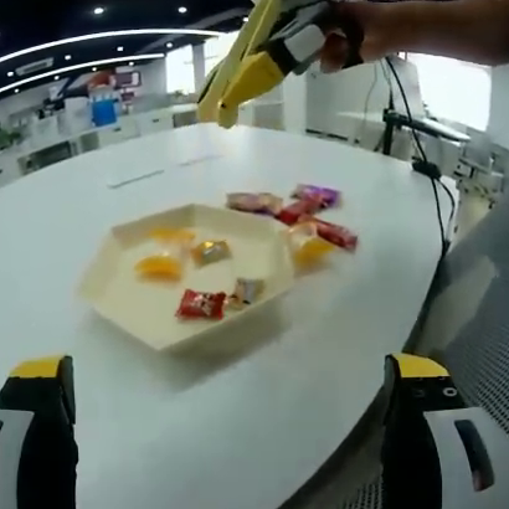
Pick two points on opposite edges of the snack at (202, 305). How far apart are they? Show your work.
Physical size ≈ 3.6 cm
Opposite edges: (180, 303), (222, 307)
Apparent size = √((222 - 180)² + (307 - 303)²) = 42 px
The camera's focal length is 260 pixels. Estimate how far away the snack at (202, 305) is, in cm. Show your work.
Distance = focal length · physical size / apparent size = 260 · 3.6 / 42 = 22.3 cm
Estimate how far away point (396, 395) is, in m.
0.074
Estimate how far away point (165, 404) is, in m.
0.157
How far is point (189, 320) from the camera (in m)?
0.217
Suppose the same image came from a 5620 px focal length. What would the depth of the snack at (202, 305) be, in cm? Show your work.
Distance = focal length · physical size / apparent size = 5620 · 3.6 / 42 = 481.7 cm
